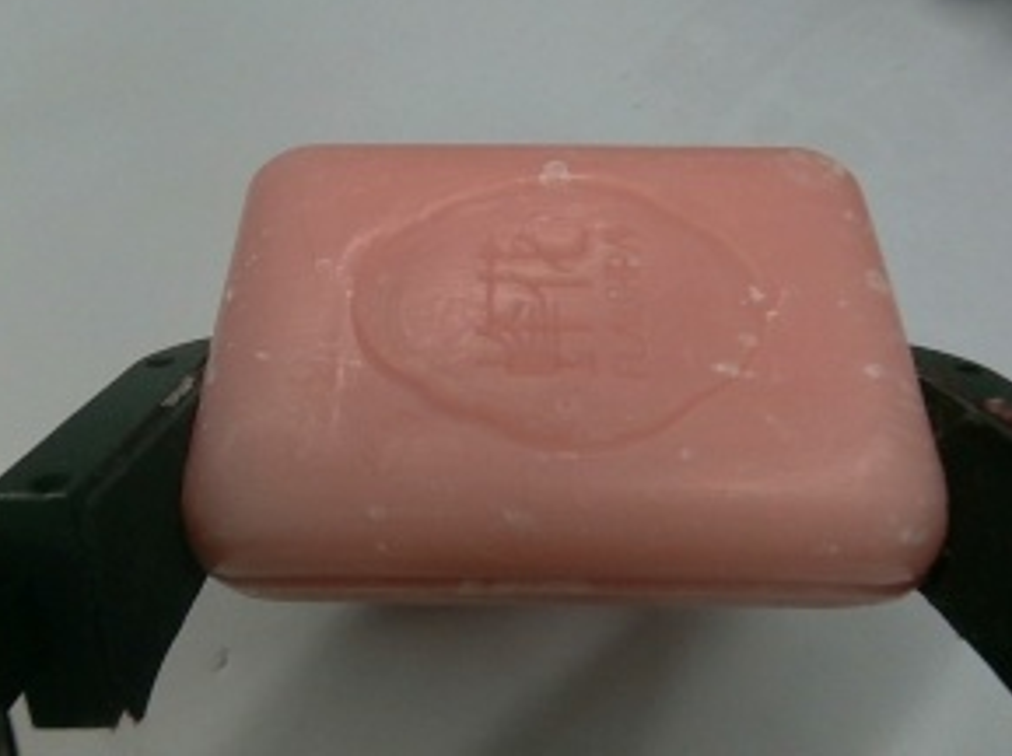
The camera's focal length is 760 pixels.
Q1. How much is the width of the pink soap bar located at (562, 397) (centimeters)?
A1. About 4.9 centimeters, judging by the image.

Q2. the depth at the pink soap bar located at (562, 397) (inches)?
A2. Depth: 2.9 inches.

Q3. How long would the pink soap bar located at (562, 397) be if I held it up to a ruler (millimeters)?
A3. I'd put the pink soap bar located at (562, 397) at 70 millimeters.

